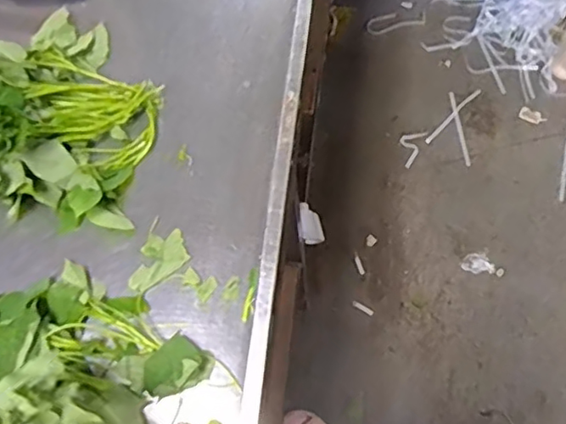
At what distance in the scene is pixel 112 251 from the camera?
30.13 inches

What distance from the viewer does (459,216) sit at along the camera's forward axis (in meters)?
1.535

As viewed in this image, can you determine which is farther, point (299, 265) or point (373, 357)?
point (373, 357)

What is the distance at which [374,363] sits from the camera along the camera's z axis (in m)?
1.410

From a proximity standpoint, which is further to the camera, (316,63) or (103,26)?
(316,63)

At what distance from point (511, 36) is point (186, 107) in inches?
48.70

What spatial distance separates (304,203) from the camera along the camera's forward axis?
3.760 feet

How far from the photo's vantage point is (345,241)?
1531mm

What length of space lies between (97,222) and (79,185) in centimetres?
5.0

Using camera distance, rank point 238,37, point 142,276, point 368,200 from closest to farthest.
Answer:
point 142,276 → point 238,37 → point 368,200

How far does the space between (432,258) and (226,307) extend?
2.938 feet

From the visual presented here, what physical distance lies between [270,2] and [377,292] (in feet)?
2.719

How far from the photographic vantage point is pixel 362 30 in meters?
1.715

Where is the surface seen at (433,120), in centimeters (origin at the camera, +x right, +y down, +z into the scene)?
(42.9, -25.7, 163.0)

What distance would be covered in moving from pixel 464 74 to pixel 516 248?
1.769 ft

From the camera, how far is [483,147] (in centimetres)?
159.8

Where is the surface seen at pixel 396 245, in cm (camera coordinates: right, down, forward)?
(30.3, 8.9, 151.5)

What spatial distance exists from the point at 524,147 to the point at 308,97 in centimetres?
73.2

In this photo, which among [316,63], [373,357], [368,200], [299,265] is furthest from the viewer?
[368,200]

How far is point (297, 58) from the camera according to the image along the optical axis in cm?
82.4

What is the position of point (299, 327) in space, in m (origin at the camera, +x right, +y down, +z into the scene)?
(0.045, 0.289, 1.453)

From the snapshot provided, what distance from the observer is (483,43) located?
1.695 meters
